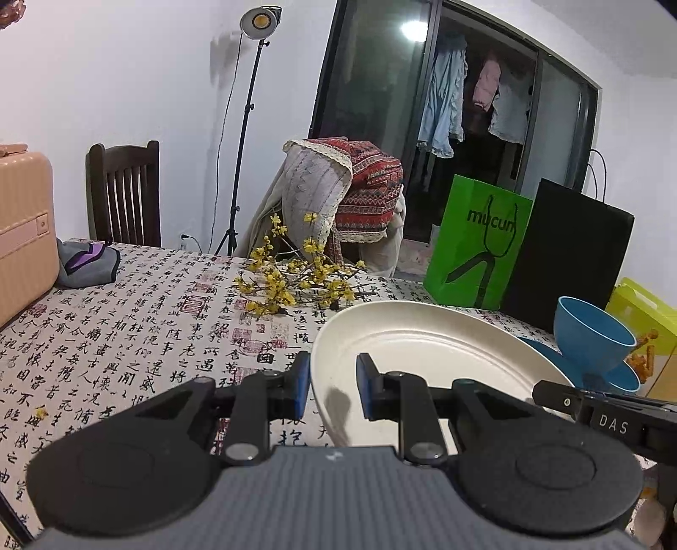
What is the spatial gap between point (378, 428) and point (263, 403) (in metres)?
0.092

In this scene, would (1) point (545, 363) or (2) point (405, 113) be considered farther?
(2) point (405, 113)

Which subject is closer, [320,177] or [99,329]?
[99,329]

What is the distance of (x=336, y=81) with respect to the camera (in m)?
1.759

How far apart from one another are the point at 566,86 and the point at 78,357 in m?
3.314

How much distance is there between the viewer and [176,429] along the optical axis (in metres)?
0.062

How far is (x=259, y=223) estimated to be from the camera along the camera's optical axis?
4.115 ft

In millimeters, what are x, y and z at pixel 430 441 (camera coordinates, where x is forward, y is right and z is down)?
(63, 21, 36)

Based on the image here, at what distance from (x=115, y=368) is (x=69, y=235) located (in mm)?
571

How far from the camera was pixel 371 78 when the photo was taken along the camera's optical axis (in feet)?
5.878

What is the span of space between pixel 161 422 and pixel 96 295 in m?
0.518

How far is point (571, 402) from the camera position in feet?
0.458

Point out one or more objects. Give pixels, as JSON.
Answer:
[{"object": "blue plate", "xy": [611, 375]}]

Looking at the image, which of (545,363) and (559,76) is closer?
(545,363)

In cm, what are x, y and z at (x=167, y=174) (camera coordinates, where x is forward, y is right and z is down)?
(121.3, -75.4, -47.9)

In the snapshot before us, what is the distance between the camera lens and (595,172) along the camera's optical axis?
6.693 feet

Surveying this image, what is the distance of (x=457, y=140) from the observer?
249.4 cm

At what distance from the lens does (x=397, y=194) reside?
1.179 metres
